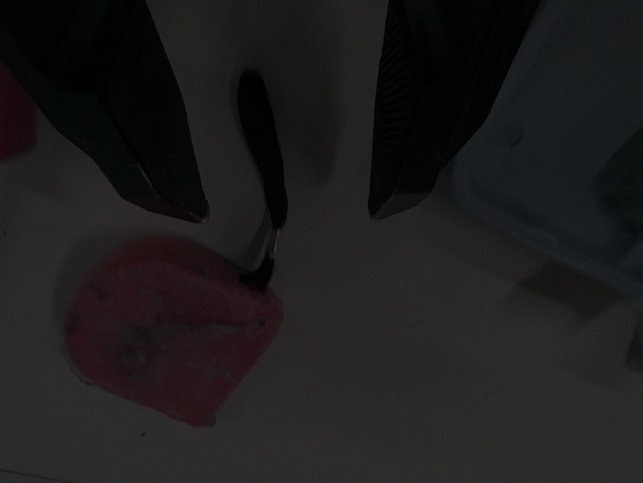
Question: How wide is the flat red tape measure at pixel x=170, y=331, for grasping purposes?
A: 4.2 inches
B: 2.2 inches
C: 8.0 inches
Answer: B

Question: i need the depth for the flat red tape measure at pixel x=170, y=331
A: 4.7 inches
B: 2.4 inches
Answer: A

